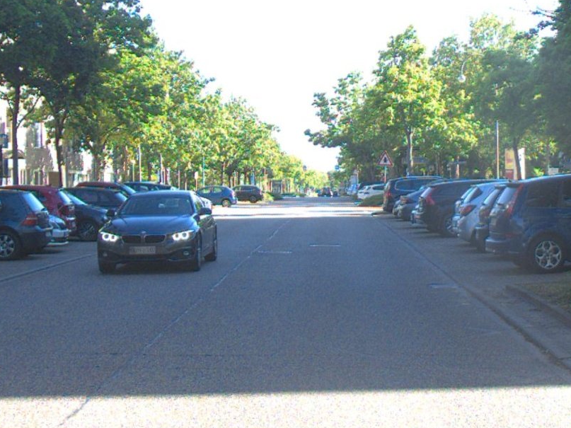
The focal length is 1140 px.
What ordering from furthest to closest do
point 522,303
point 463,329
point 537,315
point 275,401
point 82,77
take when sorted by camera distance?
point 82,77
point 522,303
point 537,315
point 463,329
point 275,401

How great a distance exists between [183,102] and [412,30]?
74.8 feet

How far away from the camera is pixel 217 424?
7445 mm

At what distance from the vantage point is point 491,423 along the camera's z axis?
24.2 feet

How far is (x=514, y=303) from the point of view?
563 inches

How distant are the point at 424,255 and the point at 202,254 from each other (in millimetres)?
6251

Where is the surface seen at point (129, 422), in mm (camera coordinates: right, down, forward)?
(-1006, 1285, 7497)

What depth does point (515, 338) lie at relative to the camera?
11461mm

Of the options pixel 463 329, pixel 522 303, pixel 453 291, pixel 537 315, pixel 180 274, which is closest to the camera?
pixel 463 329

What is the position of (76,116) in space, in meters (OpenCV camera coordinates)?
(-9.08, -4.05, 50.15)

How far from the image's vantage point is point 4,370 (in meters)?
9.76

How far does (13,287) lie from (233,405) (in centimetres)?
1049

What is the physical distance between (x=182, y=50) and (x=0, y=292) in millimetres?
63280

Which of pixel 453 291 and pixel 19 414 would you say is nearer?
pixel 19 414

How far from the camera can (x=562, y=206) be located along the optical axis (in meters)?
18.8

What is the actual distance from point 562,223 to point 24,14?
25553 mm

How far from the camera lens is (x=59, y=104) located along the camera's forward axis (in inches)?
2017

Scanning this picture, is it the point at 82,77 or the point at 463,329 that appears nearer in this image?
the point at 463,329

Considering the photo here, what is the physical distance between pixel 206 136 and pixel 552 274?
2462 inches

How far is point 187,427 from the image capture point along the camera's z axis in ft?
24.4

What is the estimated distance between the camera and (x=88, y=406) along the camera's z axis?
319 inches

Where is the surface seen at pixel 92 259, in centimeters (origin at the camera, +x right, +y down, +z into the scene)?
(-415, 92, 2495)

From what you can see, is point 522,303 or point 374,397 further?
point 522,303
